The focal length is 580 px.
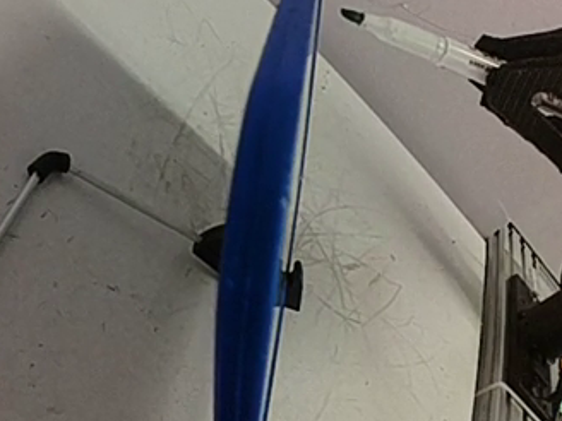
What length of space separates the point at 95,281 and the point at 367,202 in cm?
31.3

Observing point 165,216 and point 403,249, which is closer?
point 165,216

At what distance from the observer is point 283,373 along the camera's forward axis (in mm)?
332

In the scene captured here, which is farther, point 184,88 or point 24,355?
point 184,88

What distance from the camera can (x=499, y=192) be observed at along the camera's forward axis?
2.304ft

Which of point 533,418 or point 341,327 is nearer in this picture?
point 341,327

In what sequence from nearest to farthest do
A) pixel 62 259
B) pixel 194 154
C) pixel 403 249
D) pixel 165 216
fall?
1. pixel 62 259
2. pixel 165 216
3. pixel 194 154
4. pixel 403 249

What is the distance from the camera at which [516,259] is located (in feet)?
2.220

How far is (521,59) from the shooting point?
0.622 feet

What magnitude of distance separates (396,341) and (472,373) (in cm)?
11.0

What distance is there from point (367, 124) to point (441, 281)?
0.679ft

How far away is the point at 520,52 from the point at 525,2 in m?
0.492

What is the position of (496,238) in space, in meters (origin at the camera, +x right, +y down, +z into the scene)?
(0.275, 0.038, 0.713)

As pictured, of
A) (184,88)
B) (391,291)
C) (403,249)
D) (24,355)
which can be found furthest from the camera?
(403,249)

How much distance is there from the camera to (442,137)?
699 millimetres

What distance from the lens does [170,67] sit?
1.434 ft

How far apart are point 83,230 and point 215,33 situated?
11.74 inches

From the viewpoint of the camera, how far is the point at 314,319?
38.3 cm

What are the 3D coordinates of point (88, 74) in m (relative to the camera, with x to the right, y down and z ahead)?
(-0.127, -0.090, 0.364)

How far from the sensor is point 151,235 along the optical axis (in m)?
0.324

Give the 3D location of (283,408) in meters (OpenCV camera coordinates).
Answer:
(0.002, 0.111, 0.315)

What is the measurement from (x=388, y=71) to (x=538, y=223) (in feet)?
0.901

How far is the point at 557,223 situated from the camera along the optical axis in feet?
2.272
